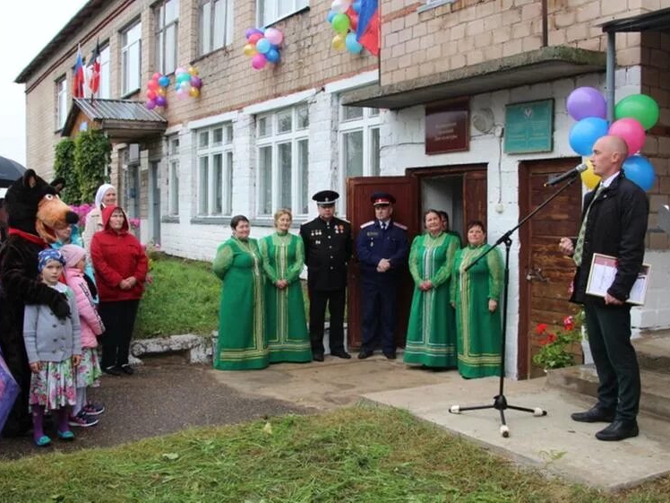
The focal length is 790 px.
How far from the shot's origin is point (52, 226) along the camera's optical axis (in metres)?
5.70

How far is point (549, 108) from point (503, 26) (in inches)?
41.2

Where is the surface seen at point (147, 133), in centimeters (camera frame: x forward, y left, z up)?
(1827, 435, 274)

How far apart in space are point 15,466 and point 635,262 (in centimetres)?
382

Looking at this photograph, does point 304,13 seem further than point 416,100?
Yes

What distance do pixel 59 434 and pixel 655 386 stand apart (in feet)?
13.4

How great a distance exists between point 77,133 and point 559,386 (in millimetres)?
15109

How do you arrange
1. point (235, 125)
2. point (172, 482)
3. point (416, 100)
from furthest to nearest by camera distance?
point (235, 125)
point (416, 100)
point (172, 482)

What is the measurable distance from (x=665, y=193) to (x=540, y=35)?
1.82 metres

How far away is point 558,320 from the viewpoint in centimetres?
709

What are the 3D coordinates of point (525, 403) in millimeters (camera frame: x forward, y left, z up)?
(5643, -1349, -1073)

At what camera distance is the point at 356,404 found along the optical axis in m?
6.12

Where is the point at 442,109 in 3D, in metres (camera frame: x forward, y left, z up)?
(8.20, -1.11, 1.46)

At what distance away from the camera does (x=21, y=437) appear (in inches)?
219

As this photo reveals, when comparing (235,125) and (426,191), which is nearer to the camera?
(426,191)

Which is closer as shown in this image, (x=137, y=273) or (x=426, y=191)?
(x=137, y=273)

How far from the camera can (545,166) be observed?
7.14 meters

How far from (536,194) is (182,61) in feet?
37.4

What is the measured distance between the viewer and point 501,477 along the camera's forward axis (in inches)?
168

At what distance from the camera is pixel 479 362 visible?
7373 mm

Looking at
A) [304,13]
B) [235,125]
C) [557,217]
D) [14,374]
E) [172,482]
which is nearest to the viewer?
[172,482]

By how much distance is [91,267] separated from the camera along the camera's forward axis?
7323mm

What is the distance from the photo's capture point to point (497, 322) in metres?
7.44
